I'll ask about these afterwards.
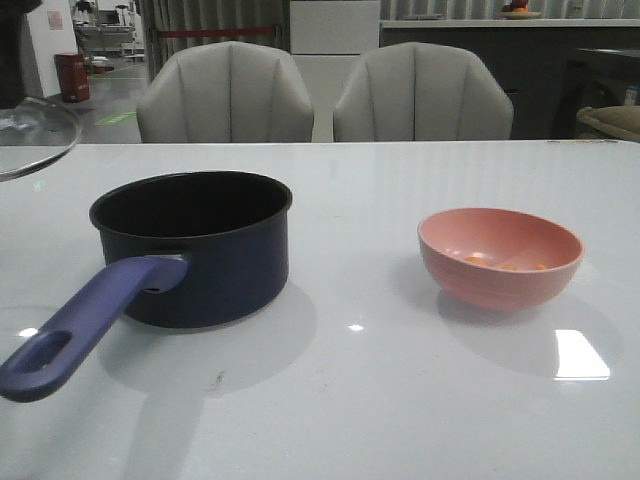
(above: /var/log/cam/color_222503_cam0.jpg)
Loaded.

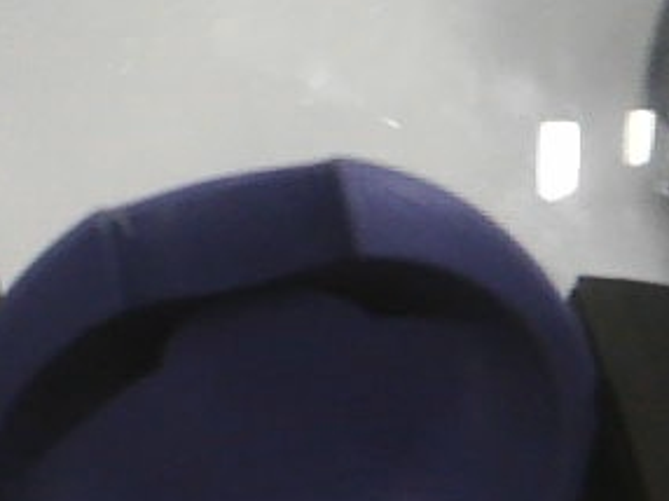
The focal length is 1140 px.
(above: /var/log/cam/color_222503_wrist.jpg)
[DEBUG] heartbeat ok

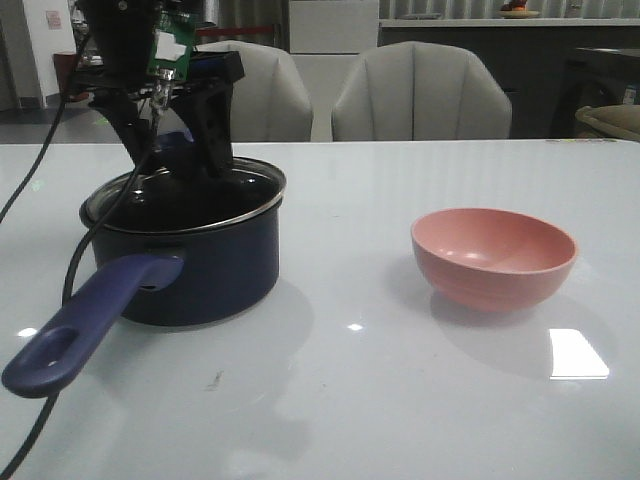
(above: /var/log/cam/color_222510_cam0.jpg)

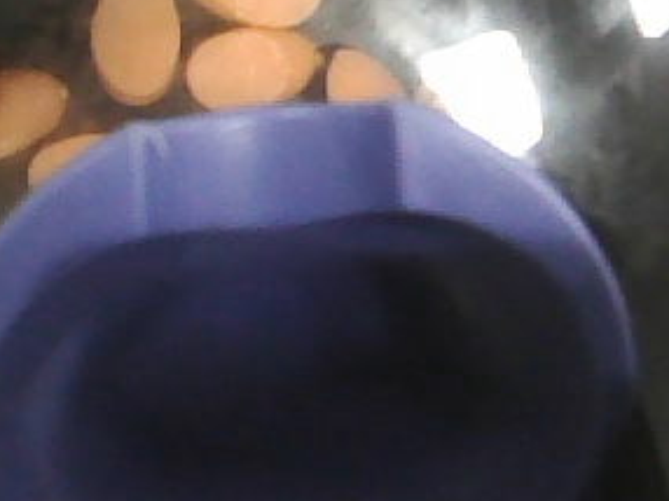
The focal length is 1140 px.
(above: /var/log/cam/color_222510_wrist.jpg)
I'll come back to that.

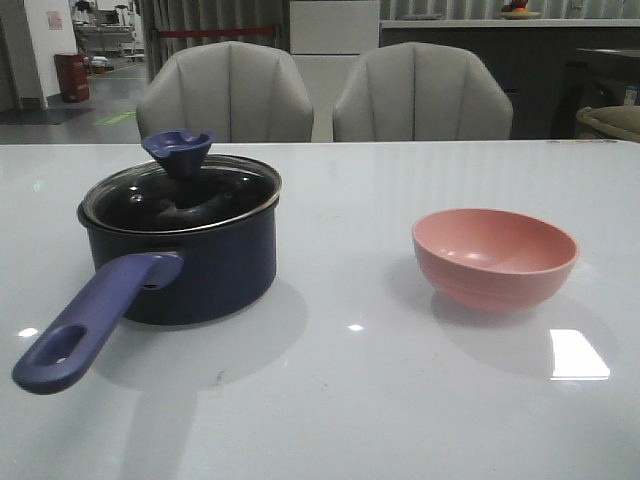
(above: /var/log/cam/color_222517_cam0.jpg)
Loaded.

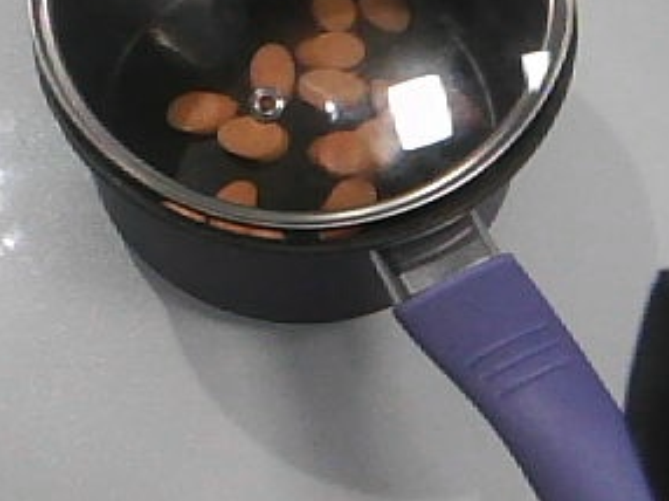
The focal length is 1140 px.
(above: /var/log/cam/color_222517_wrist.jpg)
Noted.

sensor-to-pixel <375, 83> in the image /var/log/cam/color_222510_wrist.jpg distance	222 millimetres.
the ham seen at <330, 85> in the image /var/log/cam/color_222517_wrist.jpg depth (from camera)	344 millimetres.
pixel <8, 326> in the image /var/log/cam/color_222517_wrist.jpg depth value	404 millimetres.
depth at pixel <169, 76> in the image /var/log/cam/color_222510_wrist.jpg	219 millimetres.
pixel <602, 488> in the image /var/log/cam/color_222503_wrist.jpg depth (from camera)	97 millimetres.
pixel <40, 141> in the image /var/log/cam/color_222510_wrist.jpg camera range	221 millimetres.
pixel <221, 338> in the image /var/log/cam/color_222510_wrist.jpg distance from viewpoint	89 millimetres.
